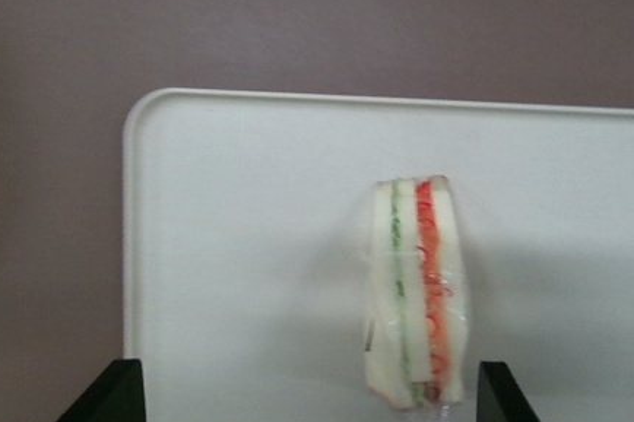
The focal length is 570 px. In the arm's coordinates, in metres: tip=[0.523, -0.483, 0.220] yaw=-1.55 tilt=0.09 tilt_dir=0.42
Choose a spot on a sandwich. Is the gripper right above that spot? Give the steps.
Sandwich: pixel (418, 289)
Spot straight below the gripper: (349, 237)
Error right in the picture ≈ 0.042 m
Error up in the picture ≈ -0.019 m
Picture right, in the arm's axes = (cos(yaw), sin(yaw)) = (cos(-1.55), sin(-1.55)) = (0.021, -1.000)
Picture up, in the arm's axes = (-sin(yaw), cos(yaw)) = (1.000, 0.021)
Move = error right · picture right + error up · picture up = 0.042 · (0.021, -1.000) + (-0.019) · (1.000, 0.021) = (-0.018, -0.042) m
Goal = tip + move = (0.523, -0.483) + (-0.018, -0.042) = (0.505, -0.525) m
Distance to move = √((-0.018)² + (-0.042)²) = 0.046 m
Lined up (within 0.02 m)? 0.046 ≥ 0.02, so no
